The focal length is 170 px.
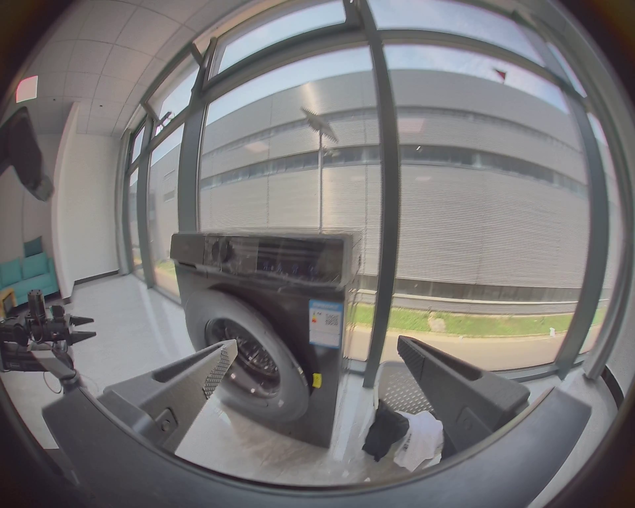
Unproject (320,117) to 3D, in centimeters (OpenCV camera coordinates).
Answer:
(2.0, -75.9, 80.4)

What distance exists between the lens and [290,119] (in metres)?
0.86

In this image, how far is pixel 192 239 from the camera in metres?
0.44

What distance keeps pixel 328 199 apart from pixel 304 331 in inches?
26.55

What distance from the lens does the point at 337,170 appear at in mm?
826

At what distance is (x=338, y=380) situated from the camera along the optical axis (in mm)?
360

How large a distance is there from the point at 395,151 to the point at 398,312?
2.427ft

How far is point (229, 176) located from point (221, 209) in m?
0.26

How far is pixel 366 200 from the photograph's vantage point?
0.79 m

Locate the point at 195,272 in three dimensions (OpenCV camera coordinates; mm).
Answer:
(-365, 58, 453)

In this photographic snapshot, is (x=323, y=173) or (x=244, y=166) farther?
(x=244, y=166)

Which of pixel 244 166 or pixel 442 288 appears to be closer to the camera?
pixel 442 288

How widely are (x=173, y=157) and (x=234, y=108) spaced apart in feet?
3.19

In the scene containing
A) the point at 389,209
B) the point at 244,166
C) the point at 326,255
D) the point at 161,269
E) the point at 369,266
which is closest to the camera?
the point at 326,255

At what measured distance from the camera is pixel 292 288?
347 mm

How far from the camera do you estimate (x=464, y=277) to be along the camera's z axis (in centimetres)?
65.2

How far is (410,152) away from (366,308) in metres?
0.77

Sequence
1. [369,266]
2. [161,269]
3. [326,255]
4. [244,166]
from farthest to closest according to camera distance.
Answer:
[161,269]
[244,166]
[369,266]
[326,255]

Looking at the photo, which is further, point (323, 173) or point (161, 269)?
point (161, 269)

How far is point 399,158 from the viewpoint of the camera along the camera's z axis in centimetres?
58.8

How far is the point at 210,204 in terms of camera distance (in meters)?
1.20

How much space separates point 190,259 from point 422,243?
2.948ft

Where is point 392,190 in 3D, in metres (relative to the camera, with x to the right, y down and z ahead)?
(0.294, -0.243, 0.613)
